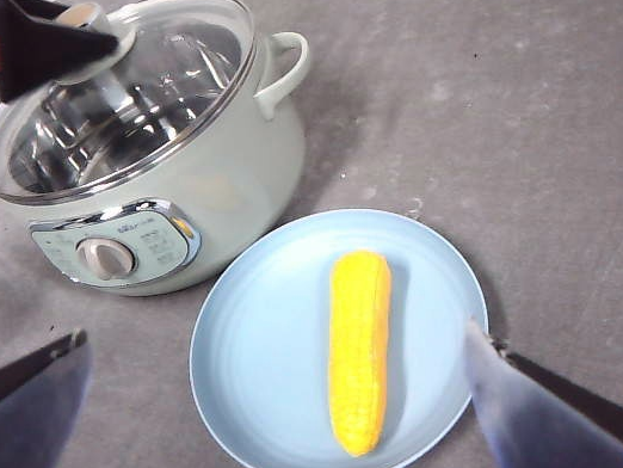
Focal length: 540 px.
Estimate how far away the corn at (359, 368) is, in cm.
34.1
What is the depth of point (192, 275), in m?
0.415
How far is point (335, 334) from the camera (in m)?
0.336
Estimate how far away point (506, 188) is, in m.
0.408
